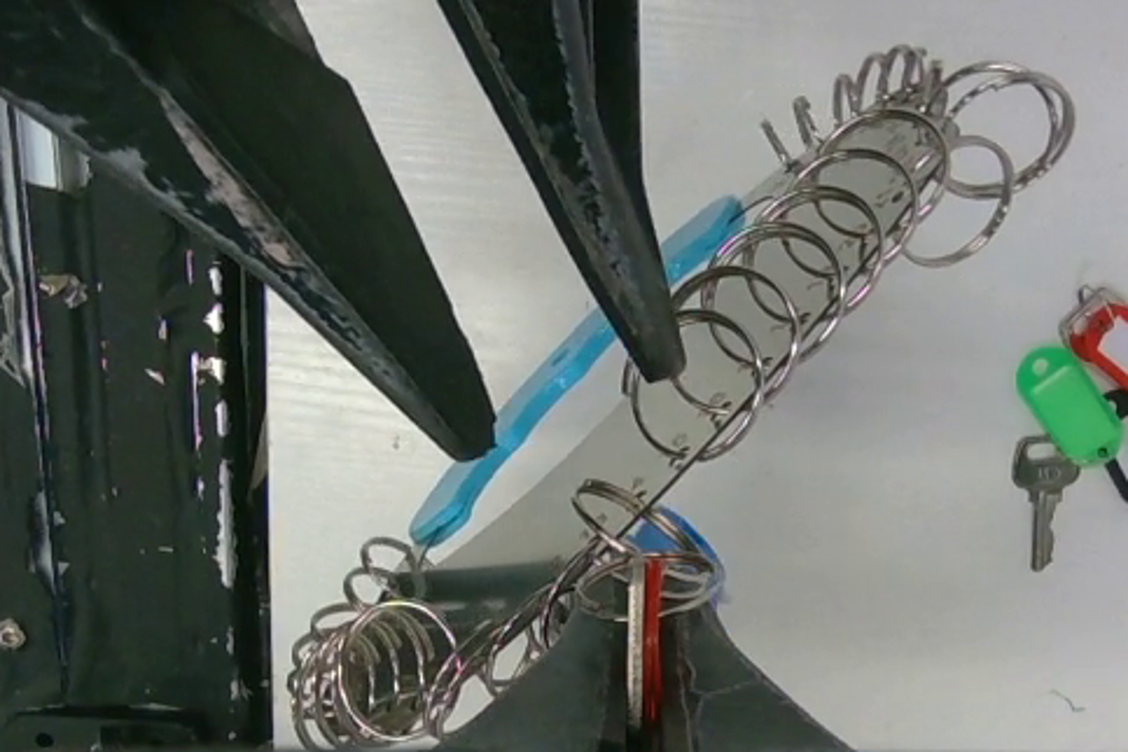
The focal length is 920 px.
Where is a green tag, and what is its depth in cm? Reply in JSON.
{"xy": [1052, 379], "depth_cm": 31.7}
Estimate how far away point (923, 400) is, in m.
0.321
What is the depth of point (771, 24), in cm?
28.4
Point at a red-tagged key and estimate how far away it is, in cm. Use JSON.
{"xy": [1115, 337], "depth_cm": 31.2}
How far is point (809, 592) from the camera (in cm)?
34.0
